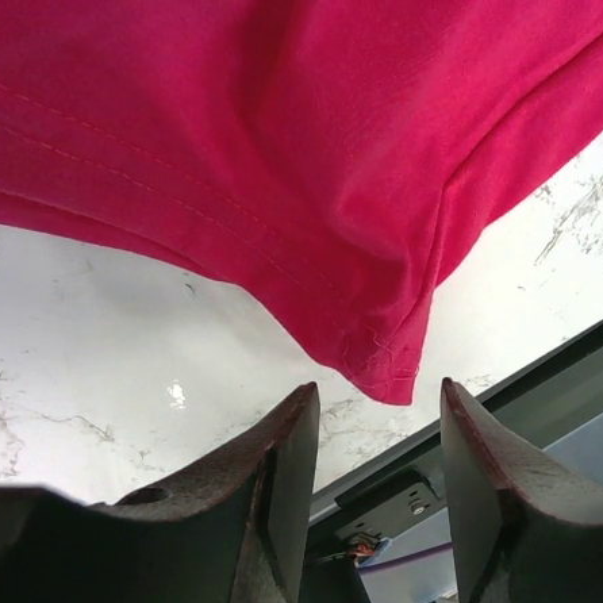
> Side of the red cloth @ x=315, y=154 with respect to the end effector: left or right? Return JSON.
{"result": "left"}
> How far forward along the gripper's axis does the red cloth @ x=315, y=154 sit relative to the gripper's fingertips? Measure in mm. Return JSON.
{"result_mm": 23}
